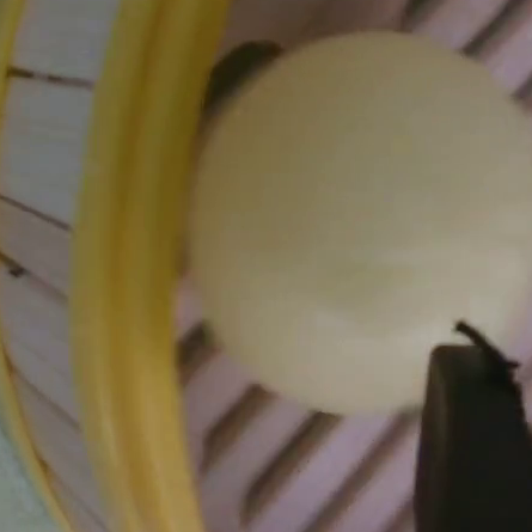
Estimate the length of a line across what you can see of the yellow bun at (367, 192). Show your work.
Actual size ≈ 5.1 cm
Edge pixels: (362, 34), (375, 410)
Apparent size = √((375 − 362)² + (410 − 34)²) = 376 px
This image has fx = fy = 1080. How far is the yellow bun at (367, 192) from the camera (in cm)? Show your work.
Depth = focal length × actual size / apparent size = 1080 × 5.1 / 376 = 14.6 cm
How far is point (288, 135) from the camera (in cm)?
14.2
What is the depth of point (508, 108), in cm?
15.0
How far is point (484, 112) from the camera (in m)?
0.148
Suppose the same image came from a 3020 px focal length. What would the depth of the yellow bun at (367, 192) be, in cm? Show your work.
Depth = focal length × actual size / apparent size = 3020 × 5.1 / 376 = 41.0 cm
